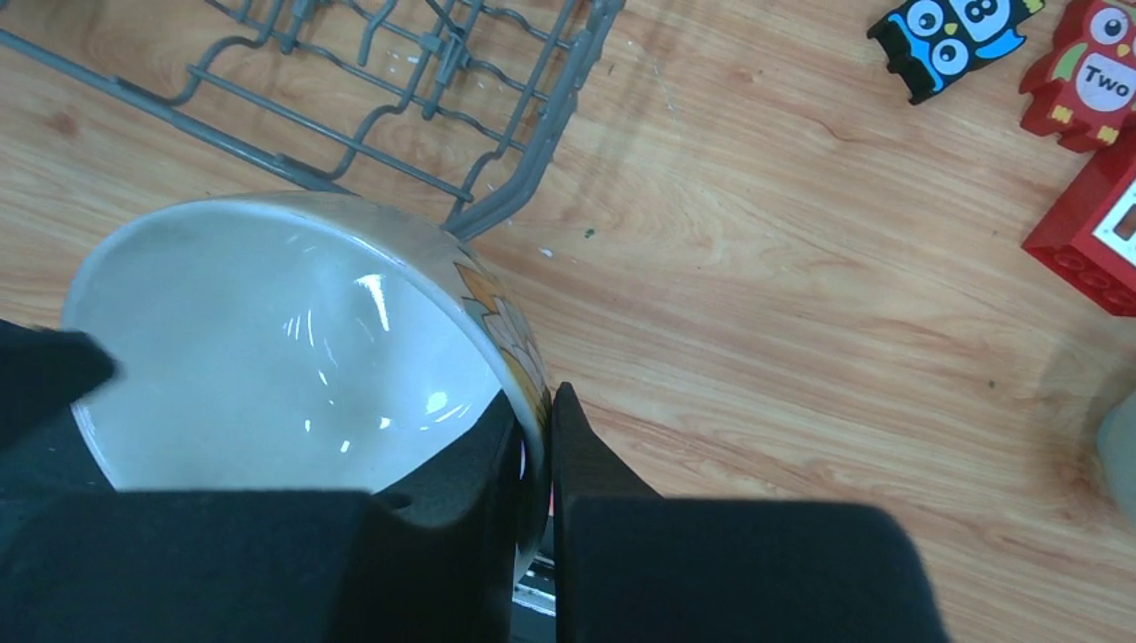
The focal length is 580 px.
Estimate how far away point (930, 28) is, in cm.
28.4
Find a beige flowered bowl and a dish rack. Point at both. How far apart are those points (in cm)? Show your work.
Beige flowered bowl: pixel (314, 331), depth ≈ 16.5 cm
Dish rack: pixel (286, 26), depth ≈ 30.8 cm
Gap in the image plane ≈ 17.9 cm
Depth gap = 30.8 - 16.5 = 14.3 cm
Total distance = √(gap in the image plane² + depth gap²) = √(17.9² + 14.3²) = 22.9 cm
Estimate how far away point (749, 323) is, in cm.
31.3
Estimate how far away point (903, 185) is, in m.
0.307
